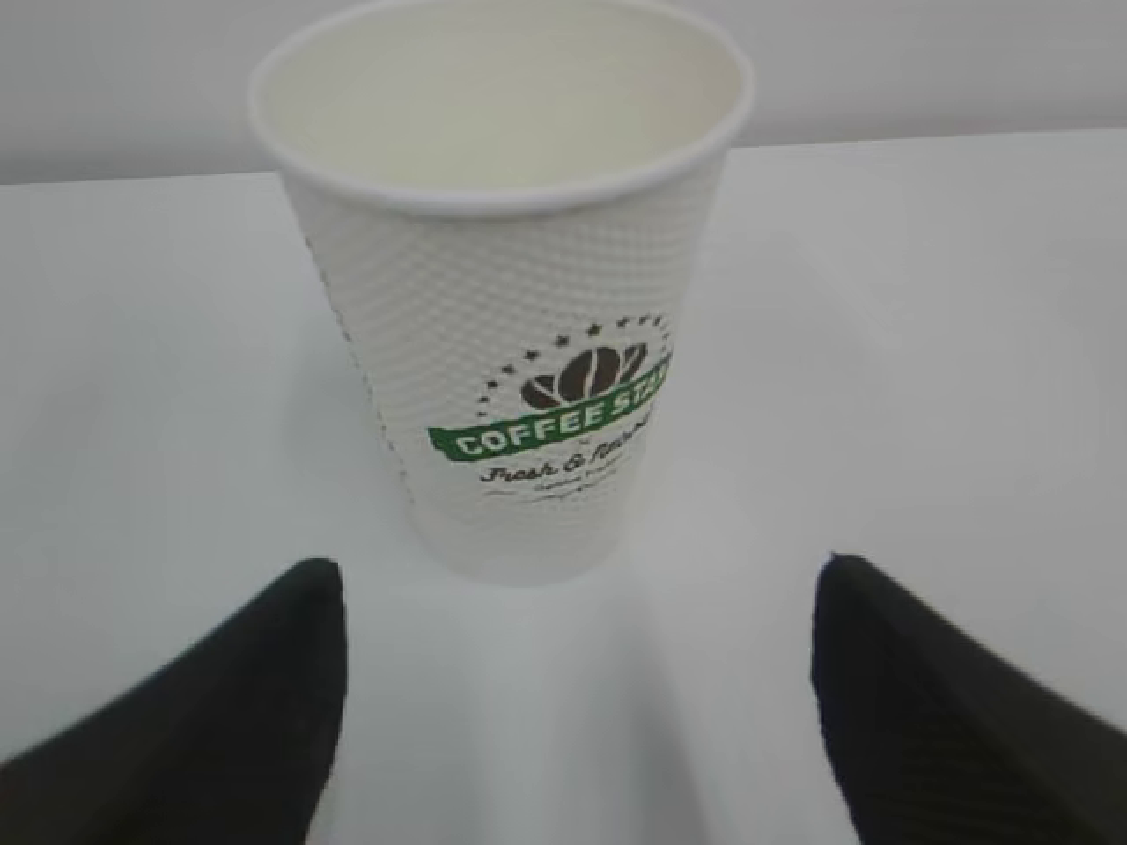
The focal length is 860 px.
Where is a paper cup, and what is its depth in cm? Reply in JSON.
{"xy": [499, 166], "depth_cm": 20.4}
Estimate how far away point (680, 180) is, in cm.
13.3
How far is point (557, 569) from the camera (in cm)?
20.9
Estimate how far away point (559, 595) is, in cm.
21.1
